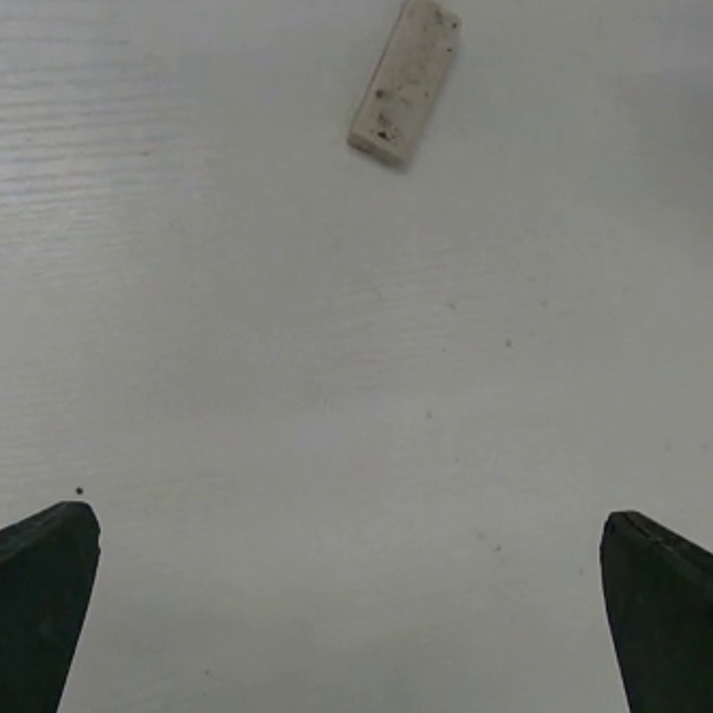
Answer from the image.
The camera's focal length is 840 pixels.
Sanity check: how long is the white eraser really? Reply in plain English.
The maximum extent of the white eraser is roughly 0.056 m.
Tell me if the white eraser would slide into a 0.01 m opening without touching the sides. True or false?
false
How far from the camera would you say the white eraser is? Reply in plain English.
Looking through the camera, the white eraser is about 0.273 m away.
